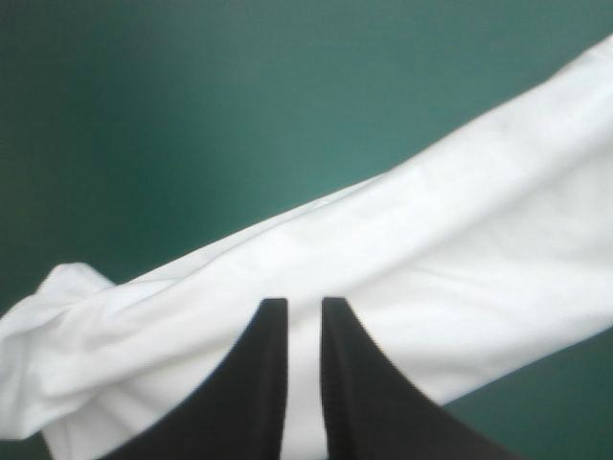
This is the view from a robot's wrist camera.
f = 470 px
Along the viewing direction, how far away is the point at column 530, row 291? From the viewpoint of this photo, the point at column 530, row 291 is 10.9 inches away.
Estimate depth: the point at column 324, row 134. The distance between the lens and the point at column 324, row 134 is 12.4 inches.
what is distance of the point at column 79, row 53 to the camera In camera coordinates, the point at column 79, row 53 has a depth of 12.9 inches.
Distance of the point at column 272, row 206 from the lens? Looking through the camera, the point at column 272, row 206 is about 12.1 inches away.
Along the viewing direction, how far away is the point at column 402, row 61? The point at column 402, row 61 is at a depth of 12.7 inches.
